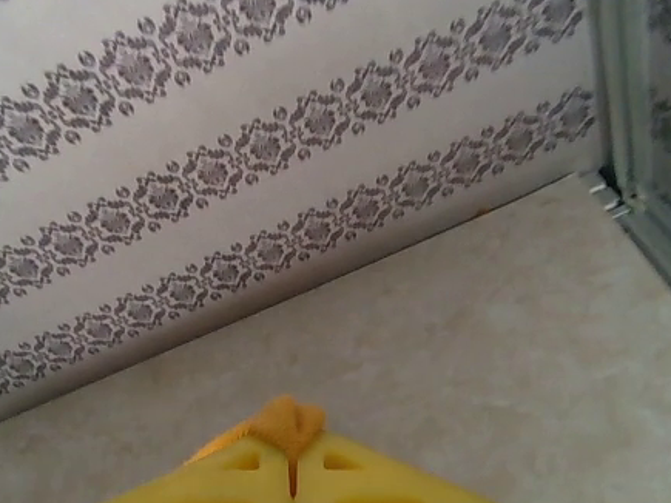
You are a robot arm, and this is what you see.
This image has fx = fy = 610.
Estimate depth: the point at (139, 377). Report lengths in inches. 29.7
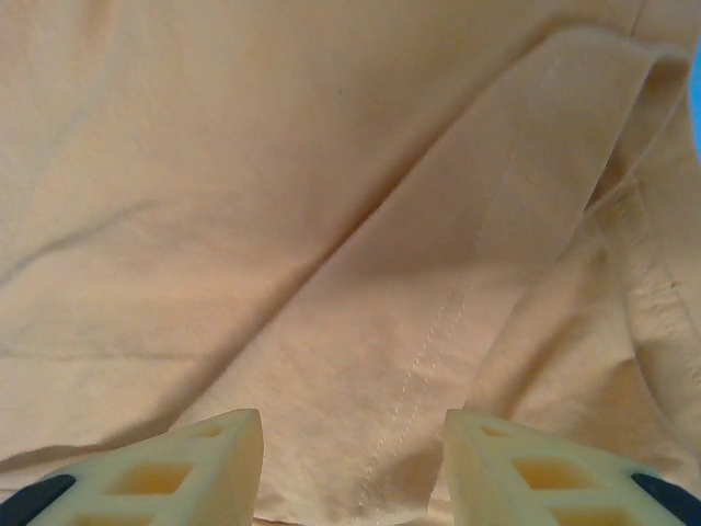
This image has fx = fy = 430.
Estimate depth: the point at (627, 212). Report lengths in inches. 5.1
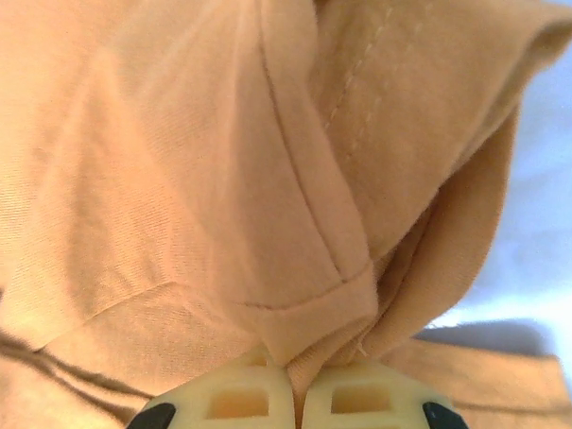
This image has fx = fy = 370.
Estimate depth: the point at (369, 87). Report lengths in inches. 3.0
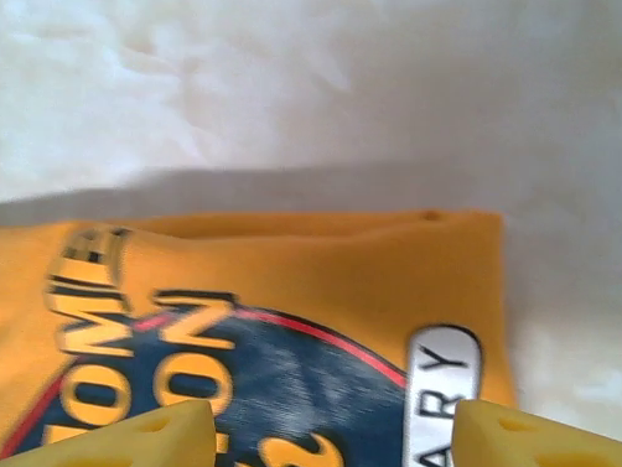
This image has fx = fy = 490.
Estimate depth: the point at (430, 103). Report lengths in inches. 5.6
